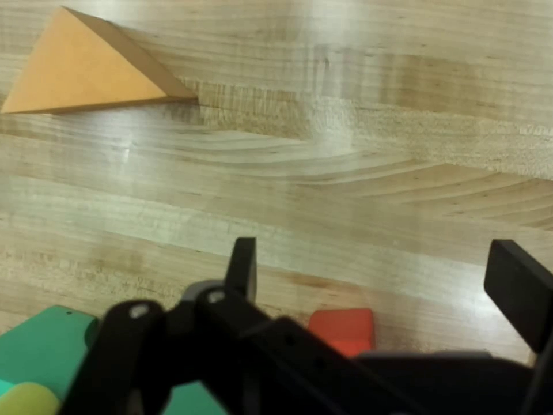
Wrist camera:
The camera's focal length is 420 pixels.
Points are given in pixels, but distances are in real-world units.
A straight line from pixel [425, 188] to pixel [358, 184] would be 3.7 centimeters long.
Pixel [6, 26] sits 27.4 centimeters from the camera.
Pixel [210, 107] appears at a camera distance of 25.2 centimeters.
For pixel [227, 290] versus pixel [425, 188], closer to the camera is pixel [227, 290].
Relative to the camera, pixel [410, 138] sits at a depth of 22.9 centimeters.
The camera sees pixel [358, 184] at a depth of 24.1 centimeters.
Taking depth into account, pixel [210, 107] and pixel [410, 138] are 11.7 centimeters apart.
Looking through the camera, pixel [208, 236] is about 27.1 centimeters away.
